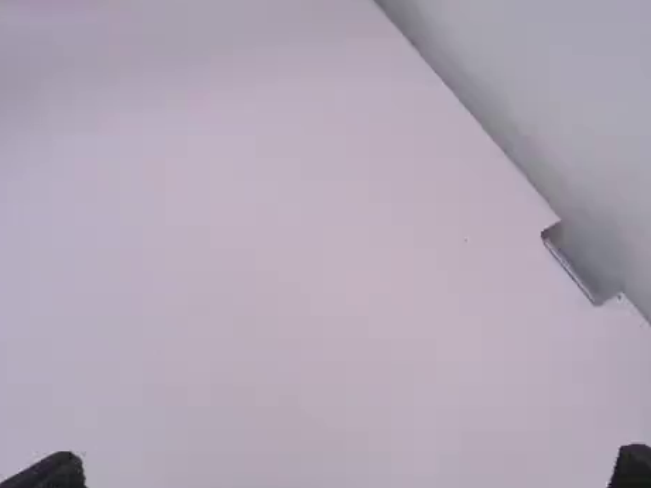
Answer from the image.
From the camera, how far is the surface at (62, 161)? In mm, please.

The surface at (62, 161) sits about 328 mm away.

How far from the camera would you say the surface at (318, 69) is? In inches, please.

17 in, roughly.

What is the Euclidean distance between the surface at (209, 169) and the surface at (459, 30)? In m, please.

They're about 0.25 m apart.

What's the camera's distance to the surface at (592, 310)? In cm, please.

Somewhere near 37 cm.

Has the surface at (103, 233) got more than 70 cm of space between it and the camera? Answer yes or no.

no

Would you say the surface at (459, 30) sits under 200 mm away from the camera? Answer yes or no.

no

